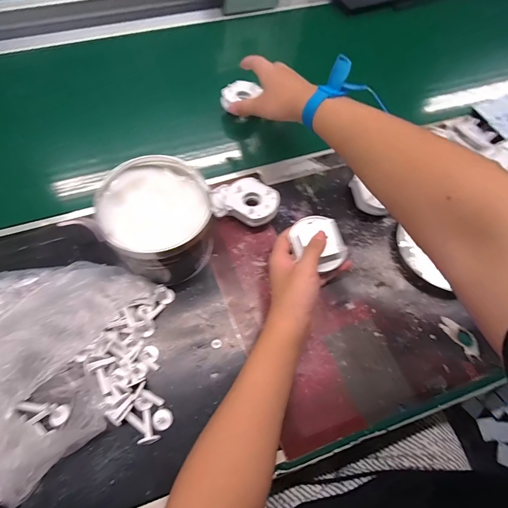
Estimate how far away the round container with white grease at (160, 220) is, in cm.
40.1
